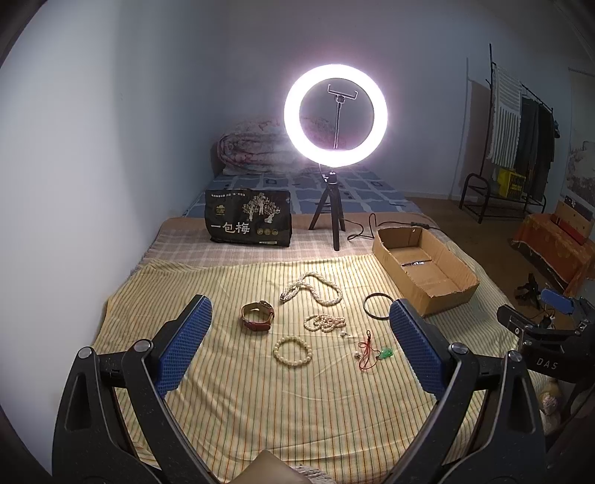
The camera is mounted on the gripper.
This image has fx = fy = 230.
* **3D distance between the point at (405, 188) and the point at (174, 364):** 221.4 cm
* **nearer item, the point at (272, 264) vs the point at (405, 188):** the point at (272, 264)
* **Euclidean the point at (272, 264)–the point at (349, 223):** 32.0 cm
* **the point at (280, 416) z distance from camera:** 24.0 cm
* **camera-to-point at (349, 223) distance:** 73.5 cm
* **the point at (394, 98) camera distance:** 152.1 cm
